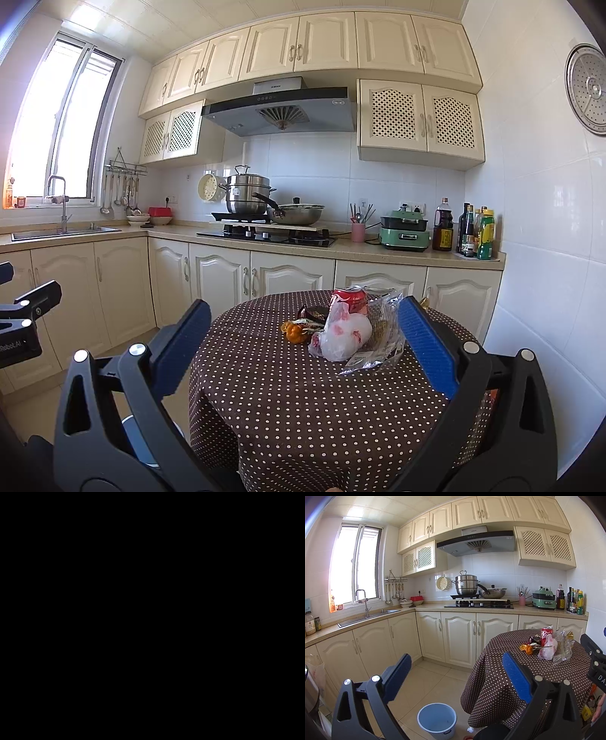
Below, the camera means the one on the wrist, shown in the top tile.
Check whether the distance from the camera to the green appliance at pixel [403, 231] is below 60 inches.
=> Yes
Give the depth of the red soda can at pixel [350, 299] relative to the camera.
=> 16.1 inches
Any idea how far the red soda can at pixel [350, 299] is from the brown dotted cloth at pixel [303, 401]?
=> 8.2 inches
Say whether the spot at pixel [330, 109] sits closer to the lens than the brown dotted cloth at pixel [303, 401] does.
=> No
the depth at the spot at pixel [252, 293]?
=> 44.6 inches
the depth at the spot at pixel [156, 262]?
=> 51.9 inches
